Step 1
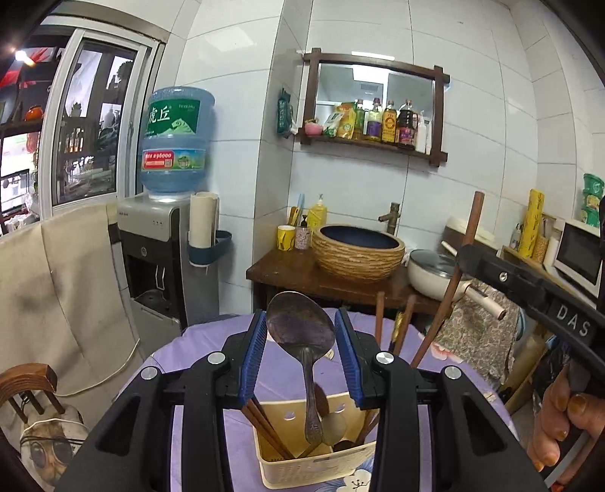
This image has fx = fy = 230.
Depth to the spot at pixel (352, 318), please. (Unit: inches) 24.2 in
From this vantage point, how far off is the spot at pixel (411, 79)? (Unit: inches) 33.0 in
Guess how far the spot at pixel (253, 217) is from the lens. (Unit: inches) 33.5 in
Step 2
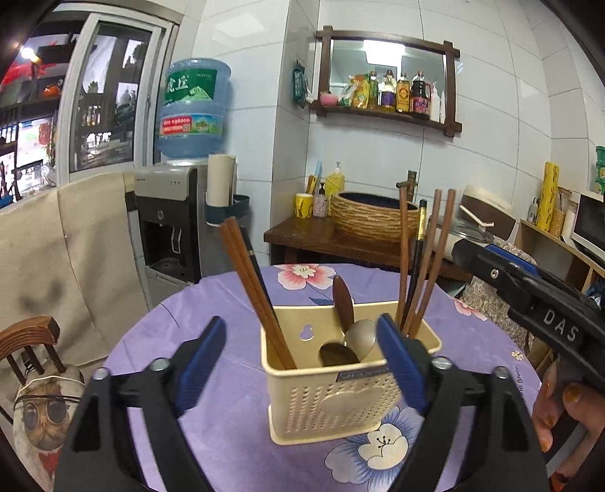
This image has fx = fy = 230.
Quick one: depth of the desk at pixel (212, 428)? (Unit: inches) 7.8 in
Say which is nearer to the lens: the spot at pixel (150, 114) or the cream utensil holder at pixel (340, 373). the cream utensil holder at pixel (340, 373)
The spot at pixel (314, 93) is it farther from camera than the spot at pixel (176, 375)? yes
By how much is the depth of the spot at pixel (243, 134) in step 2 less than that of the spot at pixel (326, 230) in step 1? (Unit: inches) 8.2 in
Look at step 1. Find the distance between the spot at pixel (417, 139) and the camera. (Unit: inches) 34.6 in
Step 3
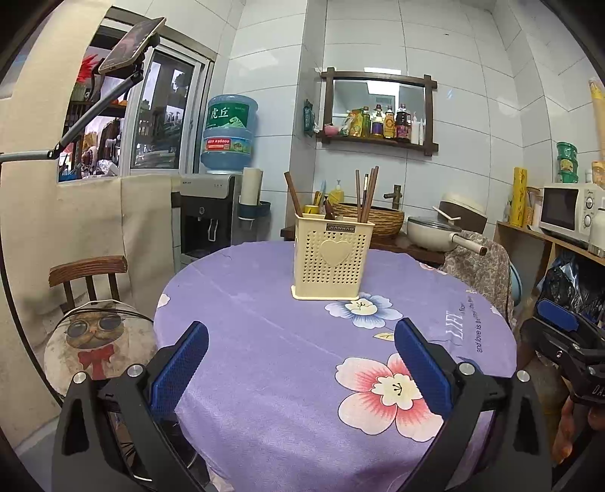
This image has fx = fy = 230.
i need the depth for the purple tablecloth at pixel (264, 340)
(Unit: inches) 12.0 in
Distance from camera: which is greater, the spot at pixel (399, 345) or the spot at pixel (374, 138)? the spot at pixel (374, 138)
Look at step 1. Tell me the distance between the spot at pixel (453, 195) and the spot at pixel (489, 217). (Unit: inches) 10.5 in
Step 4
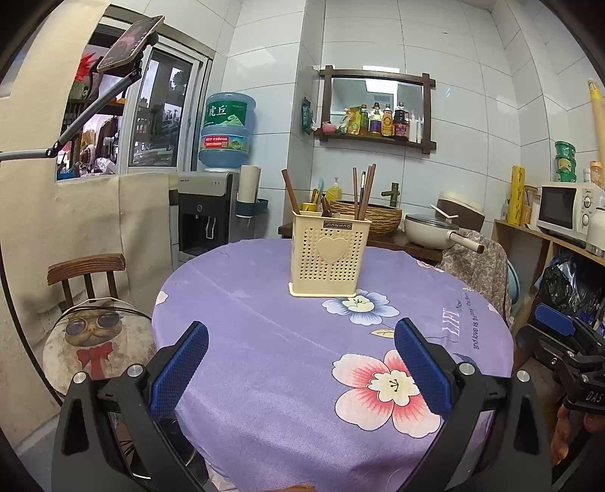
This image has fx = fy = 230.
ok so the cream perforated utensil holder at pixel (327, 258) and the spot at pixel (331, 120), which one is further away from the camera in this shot the spot at pixel (331, 120)
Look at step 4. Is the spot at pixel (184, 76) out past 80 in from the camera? no
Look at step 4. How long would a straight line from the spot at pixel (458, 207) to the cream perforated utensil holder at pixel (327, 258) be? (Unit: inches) 39.5 in
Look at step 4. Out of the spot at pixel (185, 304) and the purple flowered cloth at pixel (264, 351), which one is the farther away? the spot at pixel (185, 304)
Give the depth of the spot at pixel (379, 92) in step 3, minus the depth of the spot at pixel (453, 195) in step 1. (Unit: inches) 7.3 in
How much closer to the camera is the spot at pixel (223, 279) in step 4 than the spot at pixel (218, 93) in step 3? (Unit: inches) 24.7 in
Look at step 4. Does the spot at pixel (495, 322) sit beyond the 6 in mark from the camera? yes
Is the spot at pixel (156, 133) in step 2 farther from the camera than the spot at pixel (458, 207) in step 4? no
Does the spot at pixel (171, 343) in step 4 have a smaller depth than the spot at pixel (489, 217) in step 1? yes
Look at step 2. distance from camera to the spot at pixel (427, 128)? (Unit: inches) 35.5 in
